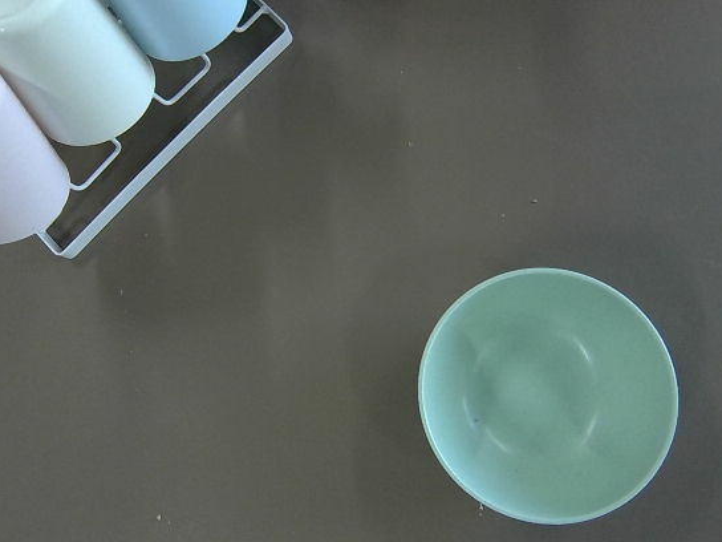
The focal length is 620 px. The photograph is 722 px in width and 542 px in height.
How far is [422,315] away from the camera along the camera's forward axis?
399 millimetres

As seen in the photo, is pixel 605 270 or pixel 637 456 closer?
pixel 637 456

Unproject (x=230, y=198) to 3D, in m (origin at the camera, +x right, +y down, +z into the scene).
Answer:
(-0.091, -0.050, 0.429)

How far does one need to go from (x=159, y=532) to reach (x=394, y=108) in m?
0.32

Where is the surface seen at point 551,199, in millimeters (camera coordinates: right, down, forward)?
(123, -46, 400)

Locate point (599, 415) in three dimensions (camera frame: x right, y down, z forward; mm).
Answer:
(142, 86, 366)

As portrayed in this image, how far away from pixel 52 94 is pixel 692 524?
42.9cm

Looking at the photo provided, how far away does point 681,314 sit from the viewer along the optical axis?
0.38 meters

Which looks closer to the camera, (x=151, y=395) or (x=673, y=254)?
(x=673, y=254)

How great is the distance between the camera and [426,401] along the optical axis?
0.34 m

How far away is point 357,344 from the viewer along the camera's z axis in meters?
0.40

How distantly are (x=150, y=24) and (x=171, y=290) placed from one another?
0.564 ft

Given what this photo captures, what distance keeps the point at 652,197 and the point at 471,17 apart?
0.559ft

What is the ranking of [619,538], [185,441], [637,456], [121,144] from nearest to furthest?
[637,456]
[619,538]
[185,441]
[121,144]

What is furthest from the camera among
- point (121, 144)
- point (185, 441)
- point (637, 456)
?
point (121, 144)

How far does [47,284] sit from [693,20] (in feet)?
1.55

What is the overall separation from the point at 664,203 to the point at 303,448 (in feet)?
0.91

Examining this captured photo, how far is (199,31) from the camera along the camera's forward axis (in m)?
0.34

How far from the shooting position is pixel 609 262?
15.32 inches

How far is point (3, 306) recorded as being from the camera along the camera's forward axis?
438 millimetres

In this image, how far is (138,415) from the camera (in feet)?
1.35

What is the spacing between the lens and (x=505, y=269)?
397 millimetres

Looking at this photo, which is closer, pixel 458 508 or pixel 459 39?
pixel 458 508
